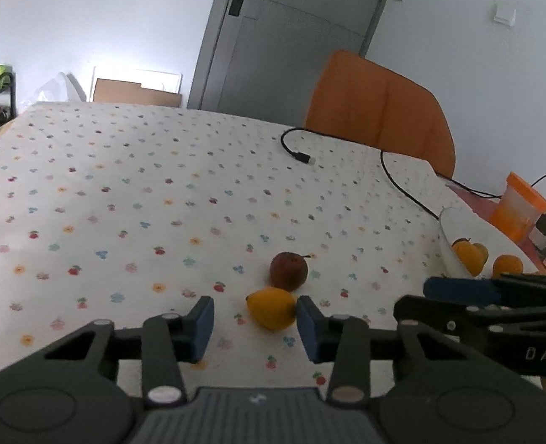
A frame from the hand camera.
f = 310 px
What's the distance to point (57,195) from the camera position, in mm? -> about 199 millimeters
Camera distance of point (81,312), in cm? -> about 13.8 centimeters
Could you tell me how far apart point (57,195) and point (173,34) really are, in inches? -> about 57.1 inches
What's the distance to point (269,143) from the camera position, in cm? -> about 39.8 centimeters
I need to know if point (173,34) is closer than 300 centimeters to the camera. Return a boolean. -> true
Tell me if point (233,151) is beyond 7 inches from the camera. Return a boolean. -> true
